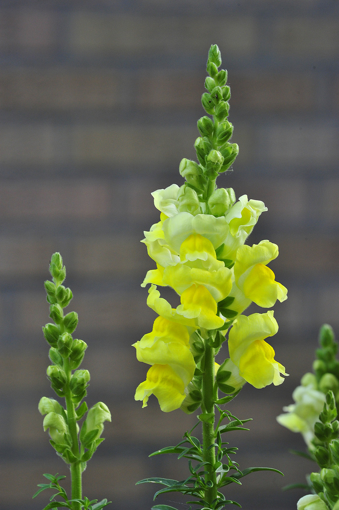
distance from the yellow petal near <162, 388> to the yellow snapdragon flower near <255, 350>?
Around 51 mm.
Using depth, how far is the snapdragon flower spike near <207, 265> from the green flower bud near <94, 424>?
Around 108 mm.
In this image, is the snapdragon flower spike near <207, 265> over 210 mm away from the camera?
Yes.
